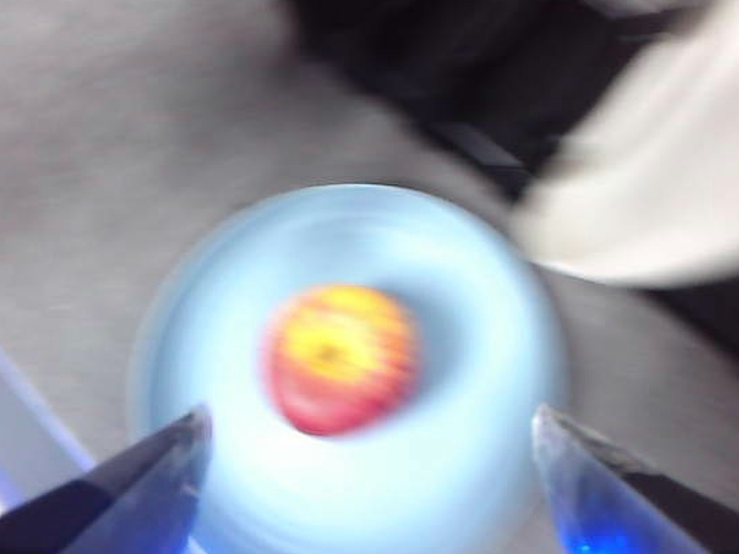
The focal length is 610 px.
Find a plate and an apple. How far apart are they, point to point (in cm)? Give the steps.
Plate: pixel (475, 431), depth ≈ 29.7 cm
Apple: pixel (340, 355), depth ≈ 25.1 cm
Difference across the image ≈ 7.5 cm
Depth difference = 29.7 - 25.1 = 4.6 cm
Straight-line distance = √(difference across the image² + depth difference²) = √(7.5² + 4.6²) = 8.8 cm
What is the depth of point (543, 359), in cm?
30.7
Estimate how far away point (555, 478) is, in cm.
10.5
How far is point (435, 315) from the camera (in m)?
0.313
